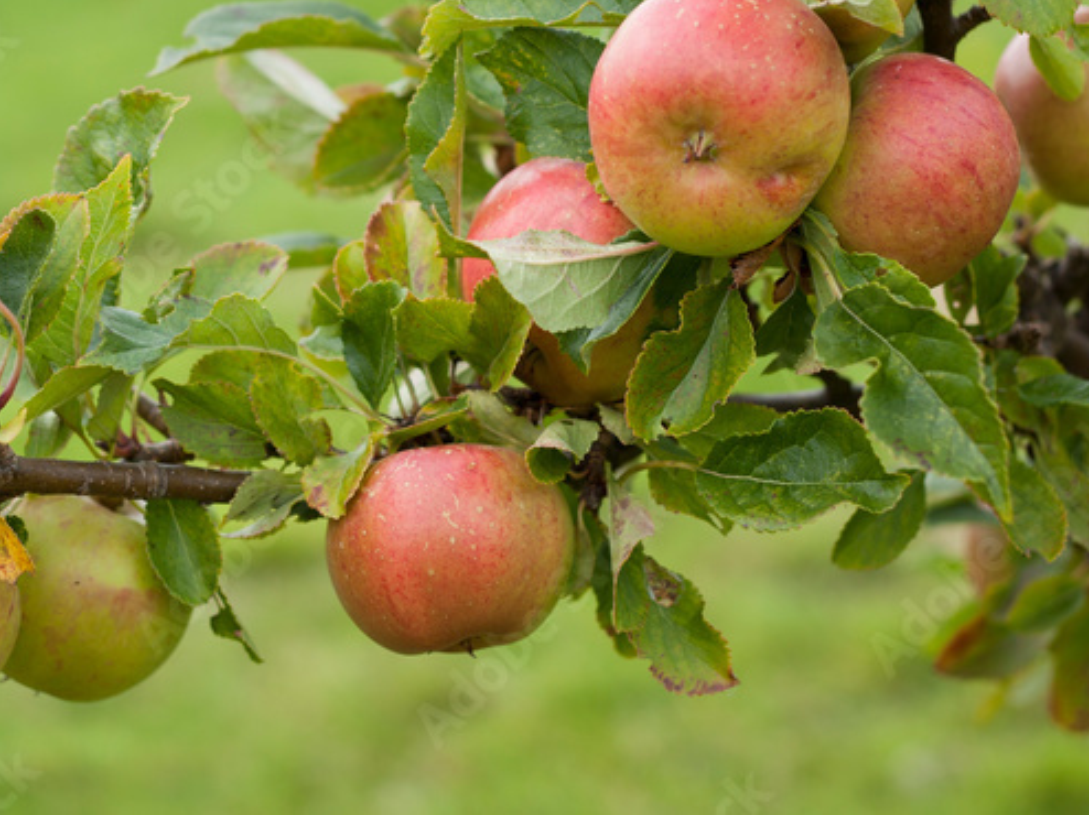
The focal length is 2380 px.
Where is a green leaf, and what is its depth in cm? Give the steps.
Position in the image: (276, 31)
Opposite edges: (159, 53), (406, 45)
Size in pixels = √((406 - 159)² + (53 - 45)²) = 247 px
Physical size ≈ 7.2 cm
Depth = focal length · physical size / size in pixels = 2380 · 7.2 / 247 = 69.4 cm
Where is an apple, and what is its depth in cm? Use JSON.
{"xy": [717, 113], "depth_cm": 54.6}
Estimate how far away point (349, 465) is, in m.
0.607
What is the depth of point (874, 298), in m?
0.558
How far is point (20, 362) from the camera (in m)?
0.610
